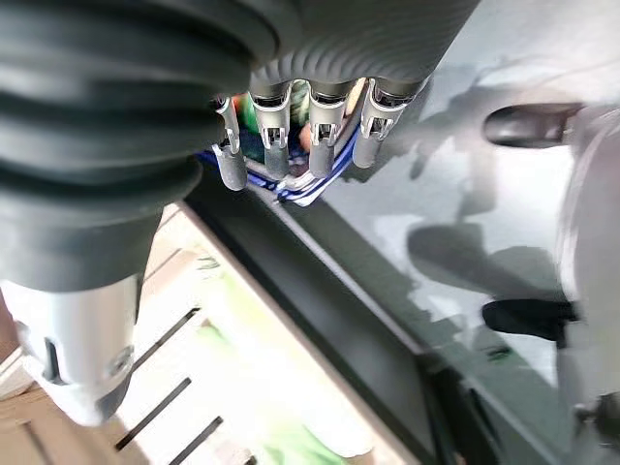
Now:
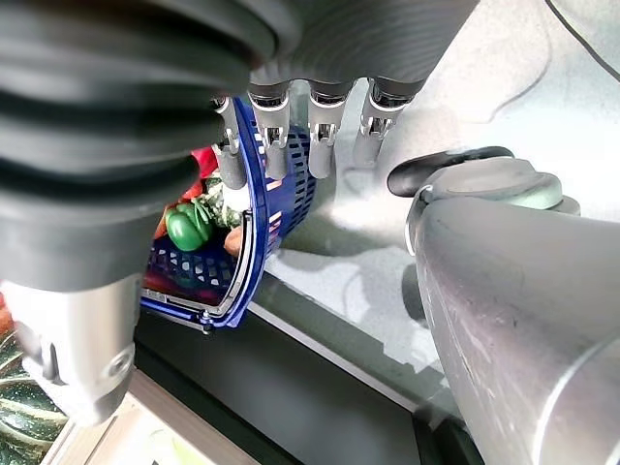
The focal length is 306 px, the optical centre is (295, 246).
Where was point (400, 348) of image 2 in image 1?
[425, 295]
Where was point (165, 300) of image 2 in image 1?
hidden
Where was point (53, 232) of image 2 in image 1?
on the gripper
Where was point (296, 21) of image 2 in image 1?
on the gripper
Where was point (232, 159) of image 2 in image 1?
on the gripper
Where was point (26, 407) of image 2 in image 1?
hidden
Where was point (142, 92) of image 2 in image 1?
on the gripper
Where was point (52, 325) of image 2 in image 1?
on the gripper
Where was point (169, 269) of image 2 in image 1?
hidden
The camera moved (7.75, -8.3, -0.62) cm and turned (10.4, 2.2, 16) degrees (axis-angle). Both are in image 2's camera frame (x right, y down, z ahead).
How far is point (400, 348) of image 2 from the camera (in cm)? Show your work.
In image 1: (425, 295)
Lens distortion: small
Without the rotation = (425, 295) rotated by (-10.4, -2.2, -16) degrees = (432, 315)
Disparity in y = 315 - 348 = -33 px
Pixels from centre = 315 - 246 = 69 px
Depth = (focal length × move down - pixels from centre × move ahead) / disparity = (306 × (-8.3) - 69 × (-0.62)) / (-33) = (-2539.8 - (-42.78)) / (-33) = -2497.02 / (-33) = 75.7 cm
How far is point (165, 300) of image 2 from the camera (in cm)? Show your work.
In image 1: hidden, so can't triangulate
Depth by eye ≈ 46.5 cm
